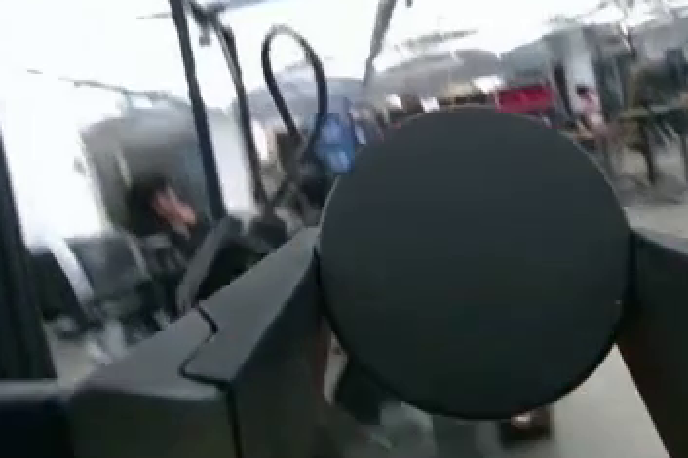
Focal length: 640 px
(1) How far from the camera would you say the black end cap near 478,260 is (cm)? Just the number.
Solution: 9.2
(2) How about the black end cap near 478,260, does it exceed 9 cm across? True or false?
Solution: false
